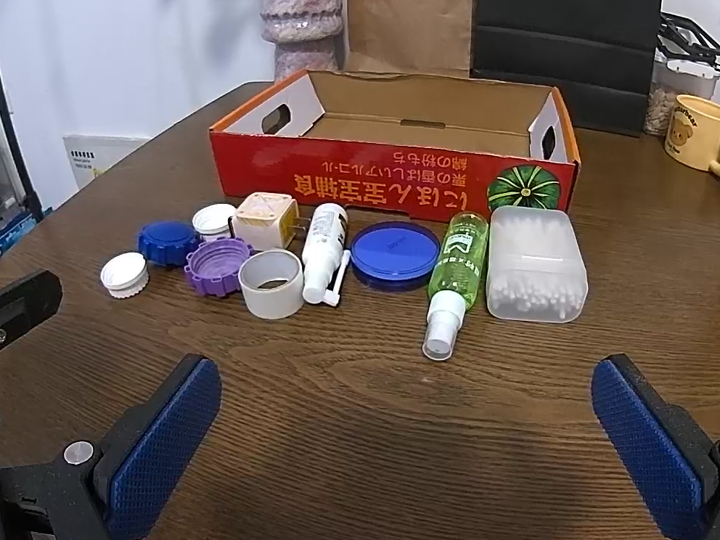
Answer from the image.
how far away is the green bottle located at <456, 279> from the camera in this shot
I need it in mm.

280 mm.

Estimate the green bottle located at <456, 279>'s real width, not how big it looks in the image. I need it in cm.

3.2 cm.

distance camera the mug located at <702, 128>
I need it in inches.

18.3 in.

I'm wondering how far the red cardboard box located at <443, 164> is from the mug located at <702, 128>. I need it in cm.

37.0 cm.

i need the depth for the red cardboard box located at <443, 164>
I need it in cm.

34.9 cm.

